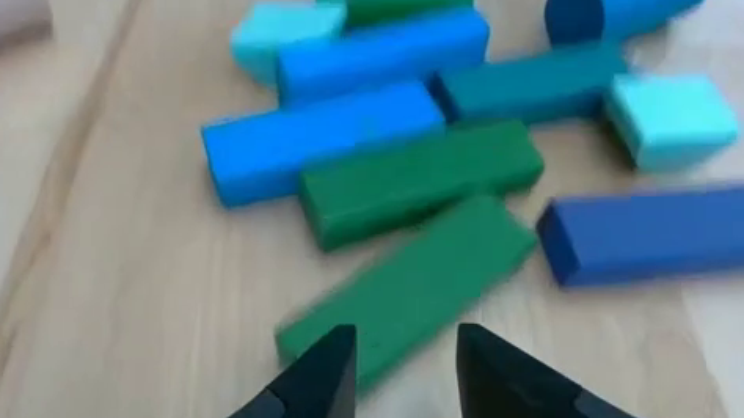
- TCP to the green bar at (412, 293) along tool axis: 1.0 inches
